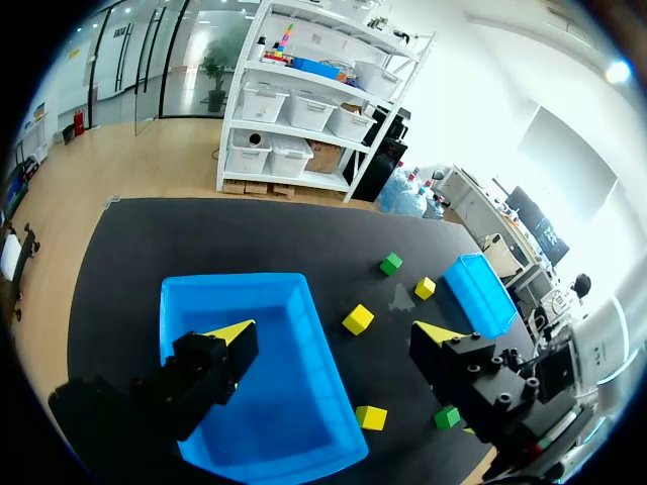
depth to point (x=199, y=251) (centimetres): 28.6
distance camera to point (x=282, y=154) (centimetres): 132.8
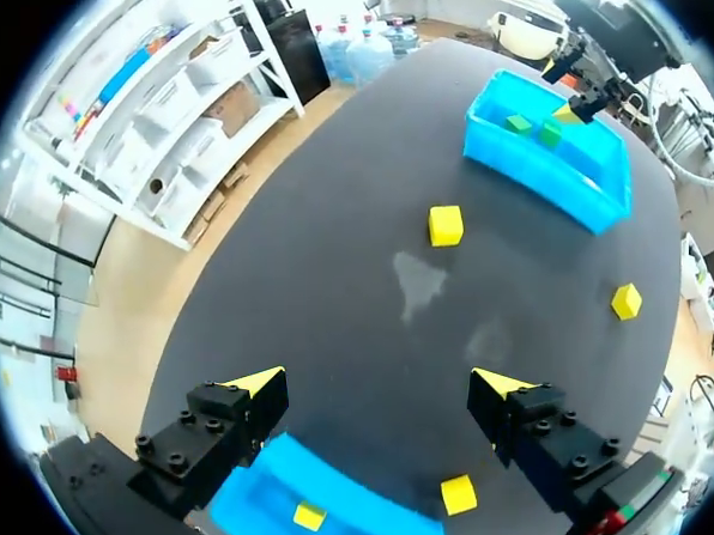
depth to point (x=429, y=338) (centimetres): 23.4
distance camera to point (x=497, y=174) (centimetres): 27.1
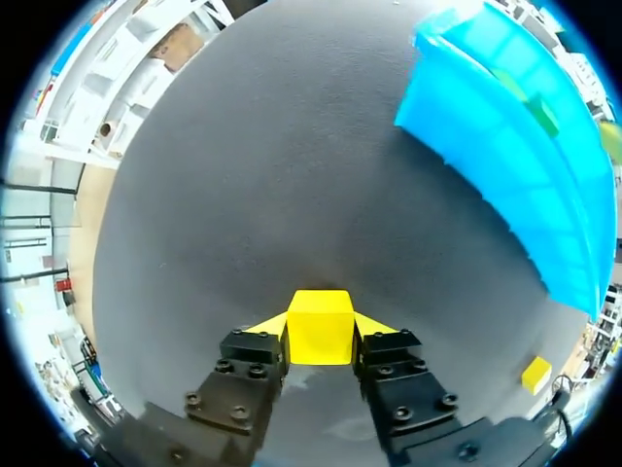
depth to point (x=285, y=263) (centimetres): 11.7
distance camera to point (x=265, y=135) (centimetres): 11.6
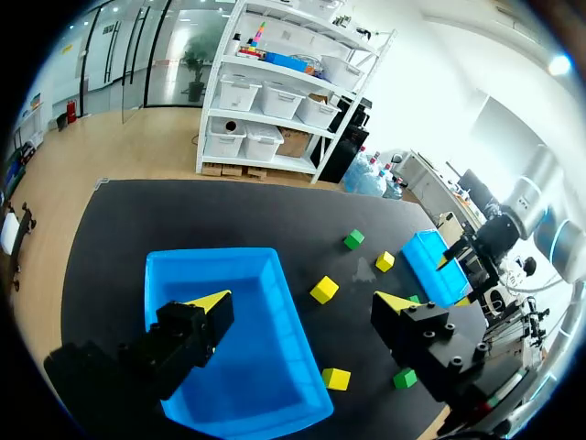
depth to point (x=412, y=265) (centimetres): 45.7
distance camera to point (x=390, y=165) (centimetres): 200.2
